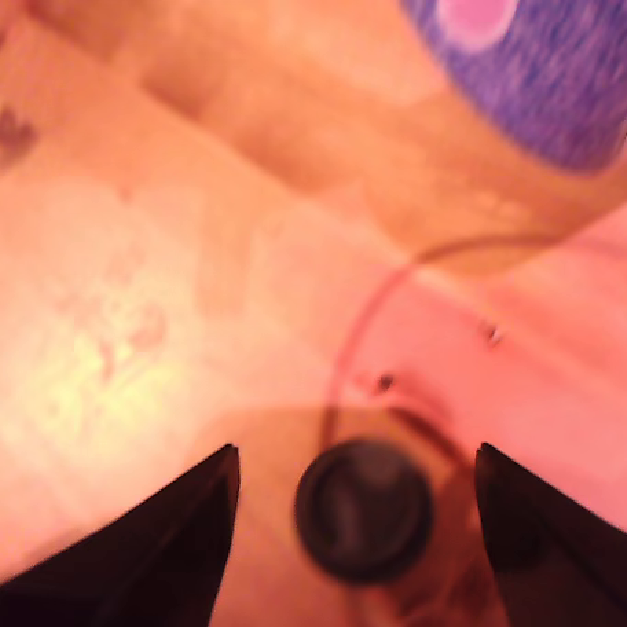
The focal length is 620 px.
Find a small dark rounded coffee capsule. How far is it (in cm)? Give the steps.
Position in the image: (345, 525)
Edge pixels: (296, 512), (432, 512)
Apparent size = 432 - 296 = 136 px
True size ≈ 4.1 cm
Depth = focal length × true size / apparent size = 620 × 4.1 / 136 = 18.7 cm
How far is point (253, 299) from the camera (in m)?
0.23
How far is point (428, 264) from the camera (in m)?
0.23
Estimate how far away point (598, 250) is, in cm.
21.9
